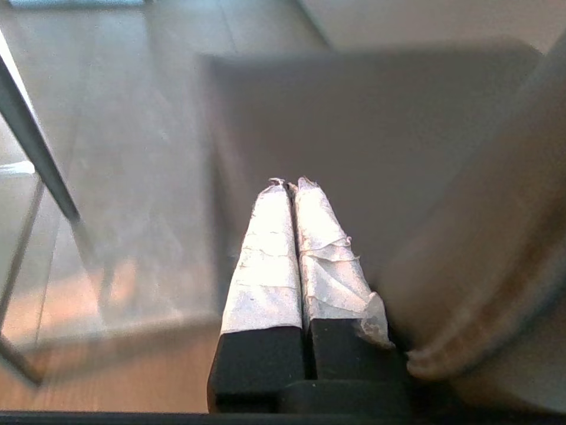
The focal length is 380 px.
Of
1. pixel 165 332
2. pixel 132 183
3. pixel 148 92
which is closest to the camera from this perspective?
pixel 165 332

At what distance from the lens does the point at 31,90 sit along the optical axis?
3.845 feet

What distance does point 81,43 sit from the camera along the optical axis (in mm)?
1367

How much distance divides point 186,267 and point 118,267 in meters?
0.15

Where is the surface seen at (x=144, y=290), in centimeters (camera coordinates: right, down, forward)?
(-29.6, 16.6, 79.6)

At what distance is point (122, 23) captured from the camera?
1.49 metres

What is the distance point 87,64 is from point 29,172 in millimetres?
532

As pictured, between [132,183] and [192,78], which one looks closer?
[132,183]

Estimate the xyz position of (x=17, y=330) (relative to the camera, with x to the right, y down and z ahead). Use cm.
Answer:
(-51.9, 23.2, 70.4)

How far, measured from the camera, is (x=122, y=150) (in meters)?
1.05

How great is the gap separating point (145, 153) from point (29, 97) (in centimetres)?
47.5

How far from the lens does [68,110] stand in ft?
3.69

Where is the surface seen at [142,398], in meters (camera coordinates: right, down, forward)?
(-0.253, 0.337, 0.666)

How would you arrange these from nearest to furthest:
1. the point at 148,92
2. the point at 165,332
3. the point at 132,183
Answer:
the point at 165,332 → the point at 132,183 → the point at 148,92

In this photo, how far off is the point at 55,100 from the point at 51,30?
0.46 m

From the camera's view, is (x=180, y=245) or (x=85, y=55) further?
(x=85, y=55)

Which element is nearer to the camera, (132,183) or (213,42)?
(132,183)

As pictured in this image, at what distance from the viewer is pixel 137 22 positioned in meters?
1.50

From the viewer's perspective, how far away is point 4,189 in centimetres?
90.9

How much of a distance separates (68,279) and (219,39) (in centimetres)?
111.0

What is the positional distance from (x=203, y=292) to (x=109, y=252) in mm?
237

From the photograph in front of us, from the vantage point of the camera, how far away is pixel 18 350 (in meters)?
0.68

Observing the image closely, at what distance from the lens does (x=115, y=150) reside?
1042 mm
